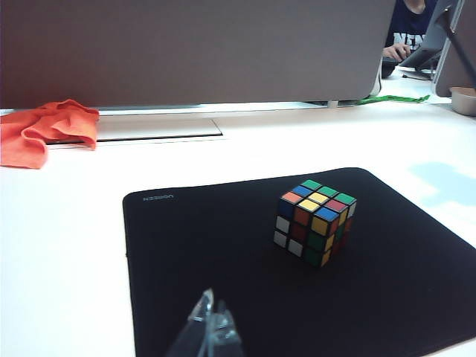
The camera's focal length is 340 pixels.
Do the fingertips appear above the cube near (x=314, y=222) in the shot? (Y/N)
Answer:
N.
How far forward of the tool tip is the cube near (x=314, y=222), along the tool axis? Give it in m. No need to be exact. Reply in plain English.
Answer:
0.19 m ahead.
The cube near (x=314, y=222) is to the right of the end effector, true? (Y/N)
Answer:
Y
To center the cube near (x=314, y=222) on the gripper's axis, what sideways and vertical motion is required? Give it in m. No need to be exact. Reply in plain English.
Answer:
It's 0.07 m right and 0.11 m down.
